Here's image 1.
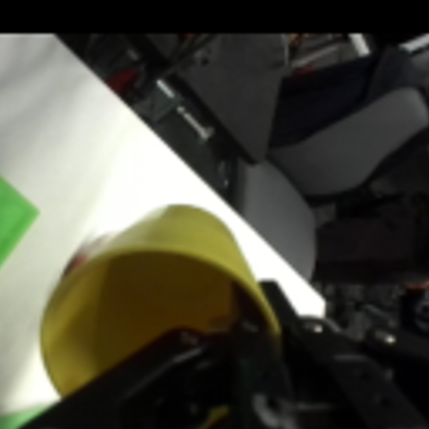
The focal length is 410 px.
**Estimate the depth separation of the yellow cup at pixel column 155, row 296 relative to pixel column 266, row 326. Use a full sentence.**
The depth gap between pixel column 266, row 326 and the farther yellow cup at pixel column 155, row 296 is 7.6cm.

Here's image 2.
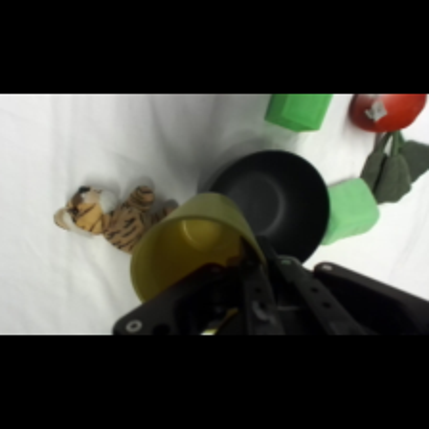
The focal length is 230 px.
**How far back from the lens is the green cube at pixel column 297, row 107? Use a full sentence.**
The camera sees the green cube at pixel column 297, row 107 at a depth of 28.2cm.

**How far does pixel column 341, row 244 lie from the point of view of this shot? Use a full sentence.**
Seen from the camera, pixel column 341, row 244 lies at a depth of 41.7cm.

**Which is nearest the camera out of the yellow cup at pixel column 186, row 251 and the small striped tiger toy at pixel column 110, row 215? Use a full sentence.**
Of the yellow cup at pixel column 186, row 251 and the small striped tiger toy at pixel column 110, row 215, the camera is closer to the yellow cup.

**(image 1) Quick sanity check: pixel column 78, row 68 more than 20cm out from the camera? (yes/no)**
yes

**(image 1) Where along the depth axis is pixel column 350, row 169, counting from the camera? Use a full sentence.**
Pixel column 350, row 169 sits 132.0cm from the camera.

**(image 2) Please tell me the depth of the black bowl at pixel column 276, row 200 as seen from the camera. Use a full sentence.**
The black bowl at pixel column 276, row 200 sits 36.2cm from the camera.

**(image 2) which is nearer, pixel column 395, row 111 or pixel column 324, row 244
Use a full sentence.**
Between pixel column 324, row 244 and pixel column 395, row 111, the nearer to the camera turns out to be pixel column 395, row 111.

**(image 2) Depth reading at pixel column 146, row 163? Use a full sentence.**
Seen from the camera, pixel column 146, row 163 lies at a depth of 31.9cm.

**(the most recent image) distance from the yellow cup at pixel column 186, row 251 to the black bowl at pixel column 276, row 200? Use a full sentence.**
Measured in 3D, the distance from the yellow cup at pixel column 186, row 251 to the black bowl at pixel column 276, row 200 is 21.6cm.

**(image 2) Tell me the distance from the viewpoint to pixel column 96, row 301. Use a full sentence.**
By my estimate, pixel column 96, row 301 is 36.7cm from the camera.

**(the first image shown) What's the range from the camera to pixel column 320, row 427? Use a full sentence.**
The range from the camera to pixel column 320, row 427 is 8.3cm.

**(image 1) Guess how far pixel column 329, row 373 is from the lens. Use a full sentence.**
The camera is separated from pixel column 329, row 373 by 9.1cm.

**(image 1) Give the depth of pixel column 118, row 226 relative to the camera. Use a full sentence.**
The distance between the lens and pixel column 118, row 226 is 39.2cm.

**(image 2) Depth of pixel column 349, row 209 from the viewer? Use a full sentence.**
Looking through the camera, pixel column 349, row 209 is about 35.1cm away.

